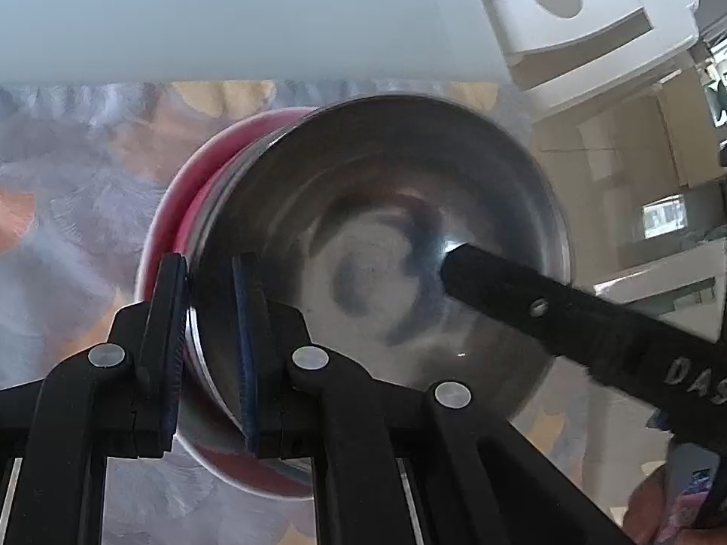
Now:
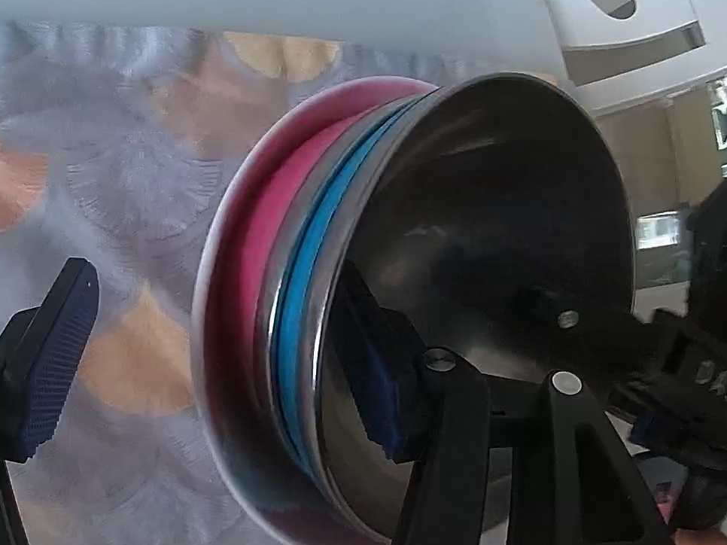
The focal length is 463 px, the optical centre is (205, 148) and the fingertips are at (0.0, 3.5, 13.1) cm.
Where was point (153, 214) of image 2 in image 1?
[121, 234]
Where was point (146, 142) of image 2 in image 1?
[112, 177]
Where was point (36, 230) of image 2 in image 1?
[28, 252]
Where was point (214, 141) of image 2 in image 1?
[166, 172]
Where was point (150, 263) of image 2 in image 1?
[119, 273]
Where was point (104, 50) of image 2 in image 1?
[75, 105]
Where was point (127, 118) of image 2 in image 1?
[96, 159]
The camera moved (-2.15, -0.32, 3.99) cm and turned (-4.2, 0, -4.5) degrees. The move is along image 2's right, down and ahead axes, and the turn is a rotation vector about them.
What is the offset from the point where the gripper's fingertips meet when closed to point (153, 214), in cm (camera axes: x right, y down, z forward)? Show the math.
Match in image 1: (121, 234)
Lens distortion: too large to triangulate
Estimated depth ≈ 16.2 cm
Right of the camera = (x - centre x) · depth / focal length = (153 - 205) · 16.2 / 463 = -1.8 cm
Down from the camera = (y - centre y) · depth / focal length = (214 - 148) · 16.2 / 463 = 2.3 cm
From the fingertips = (right, down, depth) - fingertips = (-1.8, 2.3, 16.2) - (0.0, 3.5, 13.1) = (-1.8, -1.2, 3.1) cm
Between the fingers? no
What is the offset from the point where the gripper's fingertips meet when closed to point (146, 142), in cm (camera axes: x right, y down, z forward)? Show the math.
Match in image 1: (112, 177)
Lens distortion: small
With the camera's turn undone = (112, 177) rotated by (4.2, 0, 4.5) degrees = (111, 136)
Shift in x = 111 - 146 = -35 px
Pixels from centre = 111 - 205 = -94 px
Depth = (focal length · move right - pixels from centre · move ahead) / shift = (463 · (-2.15) - (-94) · 3.99) / (-35) = (-995.45 - (-375.06)) / (-35) = -620.39 / (-35) = 17.7 cm
Right of the camera = (x - centre x) · depth / focal length = (146 - 205) · 17.7 / 463 = -2.3 cm
Down from the camera = (y - centre y) · depth / focal length = (142 - 148) · 17.7 / 463 = -0.2 cm
From the fingertips = (right, down, depth) - fingertips = (-2.3, -0.2, 17.7) - (0.0, 3.5, 13.1) = (-2.3, -3.7, 4.6) cm
Between the fingers? no
